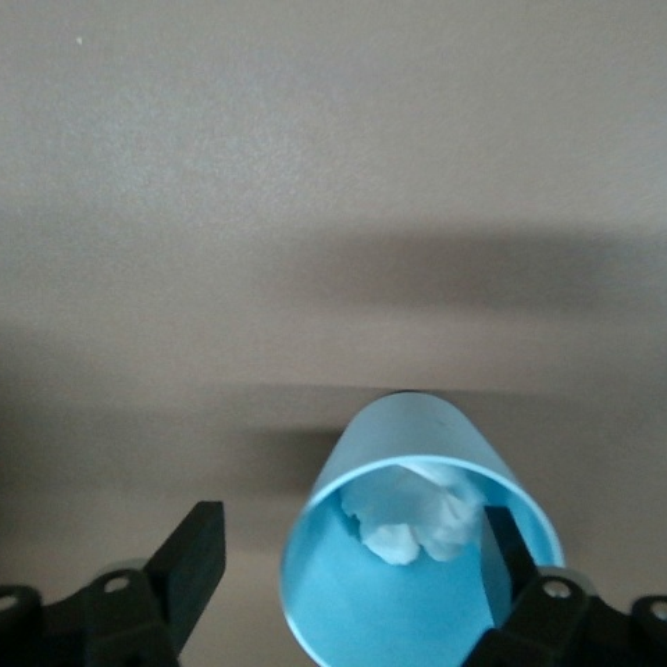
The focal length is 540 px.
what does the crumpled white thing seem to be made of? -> it looks like thin paper, maybe tissue.
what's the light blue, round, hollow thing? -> a cup
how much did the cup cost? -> i can't tell its price from the photo.
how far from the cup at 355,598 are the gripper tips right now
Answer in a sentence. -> From the fingertips, the distance to the cup at 355,598 comes to 0.032 metres.
